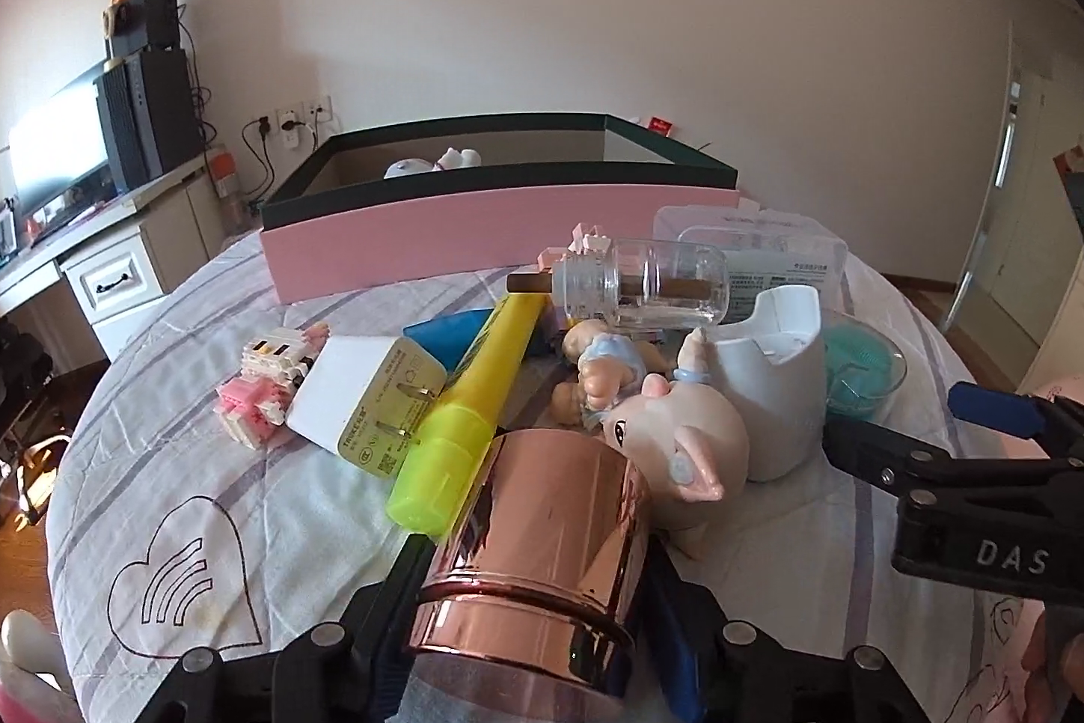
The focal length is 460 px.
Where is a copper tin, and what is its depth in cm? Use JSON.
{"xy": [524, 624], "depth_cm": 7.5}
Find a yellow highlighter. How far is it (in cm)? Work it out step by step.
Location: (454, 438)
Endpoints: (440, 395), (497, 421)
Apparent span = √((497 - 440)² + (421 - 395)²) = 63 px
Real span ≈ 1.8 cm
Depth = focal length · real span / apparent span = 460 · 1.8 / 63 = 13.1 cm
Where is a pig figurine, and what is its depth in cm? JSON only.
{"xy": [682, 431], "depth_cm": 10.3}
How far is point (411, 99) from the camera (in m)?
1.073
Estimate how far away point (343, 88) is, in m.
0.995
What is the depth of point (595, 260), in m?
0.151
